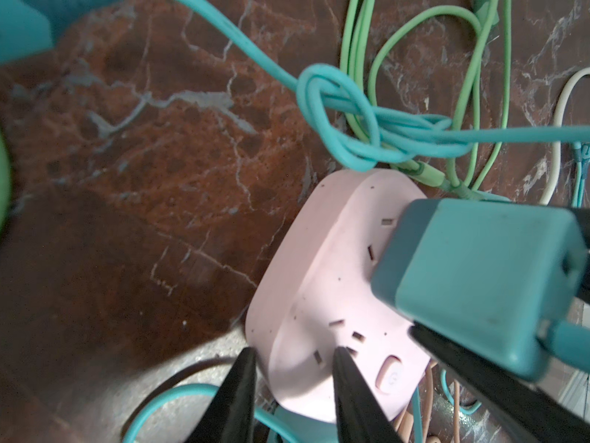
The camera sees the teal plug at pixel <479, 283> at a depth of seven centimetres.
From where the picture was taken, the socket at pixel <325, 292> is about nine centimetres away.
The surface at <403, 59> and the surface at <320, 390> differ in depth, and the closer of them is the surface at <320, 390>.
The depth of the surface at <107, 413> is nine centimetres.
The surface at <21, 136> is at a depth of seven centimetres.
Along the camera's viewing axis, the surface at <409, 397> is twelve centimetres out.
